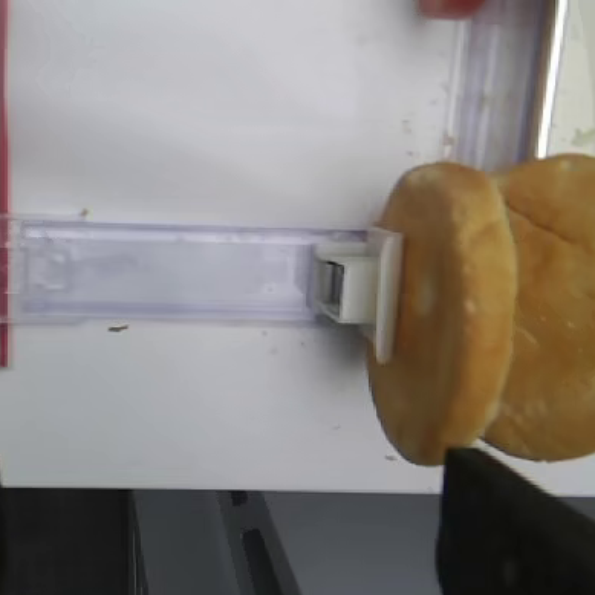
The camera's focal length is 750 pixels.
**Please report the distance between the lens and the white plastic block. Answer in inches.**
~9.2 inches.

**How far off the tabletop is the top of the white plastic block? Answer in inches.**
~2.1 inches.

